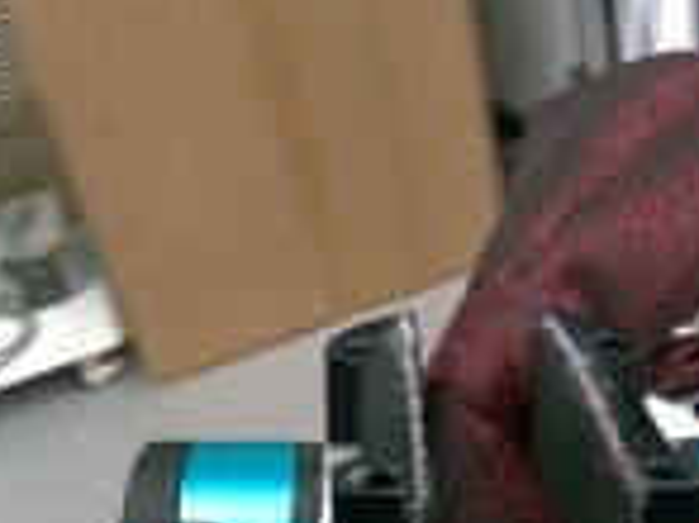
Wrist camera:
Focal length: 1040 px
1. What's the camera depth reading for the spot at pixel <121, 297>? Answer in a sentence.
Its depth is about 6.1 feet.
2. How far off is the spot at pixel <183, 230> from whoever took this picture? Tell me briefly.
Approximately 6.1 feet.
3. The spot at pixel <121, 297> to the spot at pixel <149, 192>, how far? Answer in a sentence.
My estimate is 0.7 feet.
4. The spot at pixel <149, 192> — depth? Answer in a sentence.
Its depth is about 5.9 feet.
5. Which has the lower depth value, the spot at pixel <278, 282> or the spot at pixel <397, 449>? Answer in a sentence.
That would be the spot at pixel <397, 449>.
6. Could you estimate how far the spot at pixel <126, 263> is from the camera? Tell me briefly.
Estimated at 6.0 feet.
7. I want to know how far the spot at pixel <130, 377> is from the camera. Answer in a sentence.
That's 6.5 feet.
